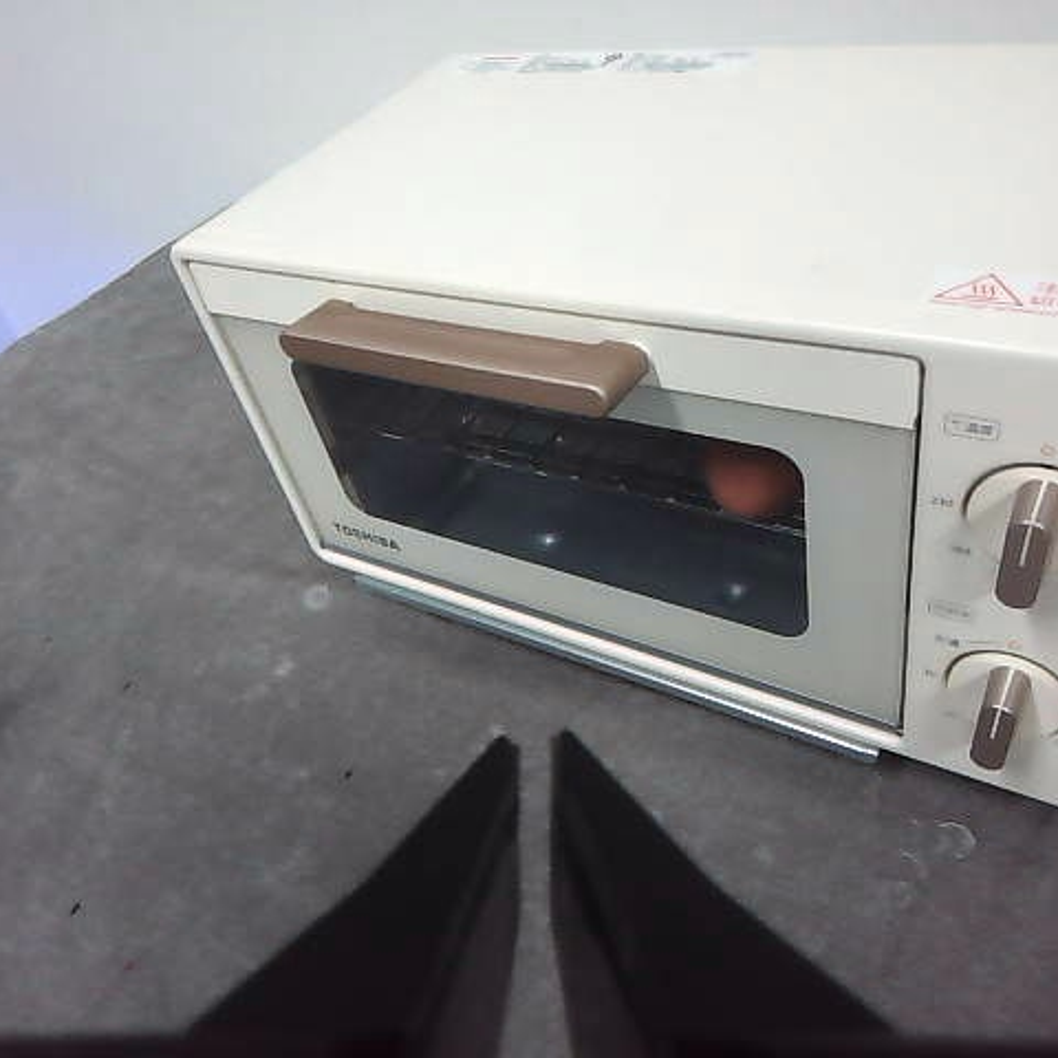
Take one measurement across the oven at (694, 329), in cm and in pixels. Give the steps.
Physical size: about 28.2 cm
Endpoints: (694, 54), (694, 699)
Apparent size = 699 - 54 = 645 px
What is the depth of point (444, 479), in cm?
53.3
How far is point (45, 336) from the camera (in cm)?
84.1
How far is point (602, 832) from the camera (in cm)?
9.3
